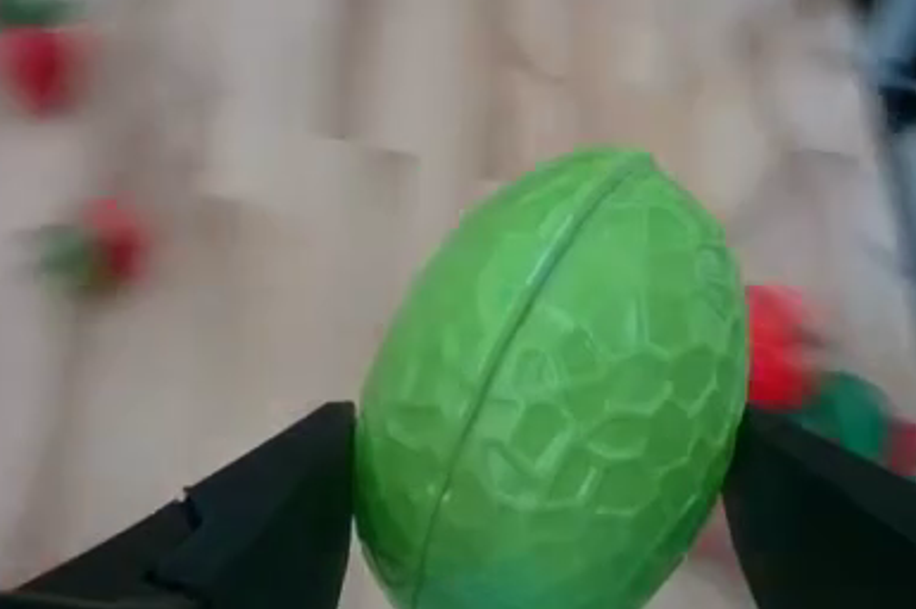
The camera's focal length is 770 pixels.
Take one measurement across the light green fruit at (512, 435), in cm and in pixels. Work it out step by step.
Actual size ≈ 4.7 cm
Opposite edges: (355, 435), (736, 435)
Apparent size = 736 − 355 = 381 px
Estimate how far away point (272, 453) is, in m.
0.087
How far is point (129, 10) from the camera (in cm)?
34.4
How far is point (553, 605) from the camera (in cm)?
9.0
